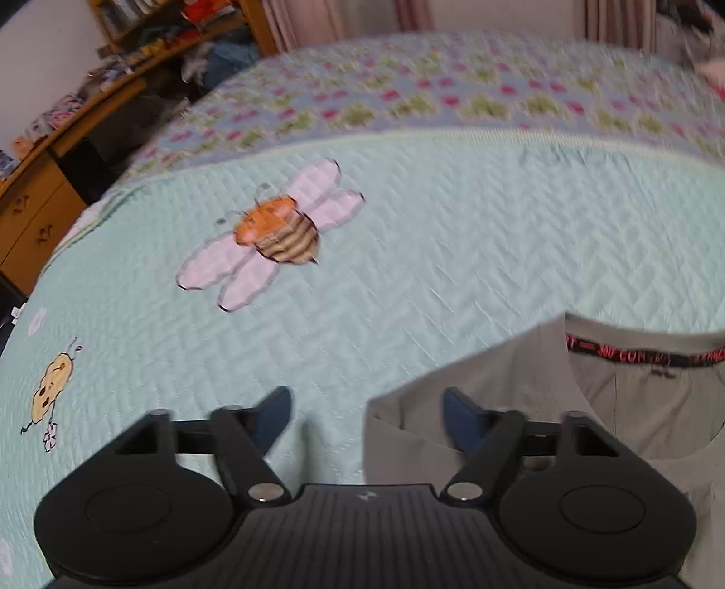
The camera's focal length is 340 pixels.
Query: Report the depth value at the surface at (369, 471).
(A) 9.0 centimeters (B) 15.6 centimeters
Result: B
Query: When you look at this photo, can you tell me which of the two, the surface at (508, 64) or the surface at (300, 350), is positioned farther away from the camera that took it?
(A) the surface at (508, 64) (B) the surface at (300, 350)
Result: A
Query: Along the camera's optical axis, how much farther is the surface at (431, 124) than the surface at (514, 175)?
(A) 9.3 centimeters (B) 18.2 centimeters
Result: A
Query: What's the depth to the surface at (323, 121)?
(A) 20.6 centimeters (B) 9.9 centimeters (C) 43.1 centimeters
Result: C
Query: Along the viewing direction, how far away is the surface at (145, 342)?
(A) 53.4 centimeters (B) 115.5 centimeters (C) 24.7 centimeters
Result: C
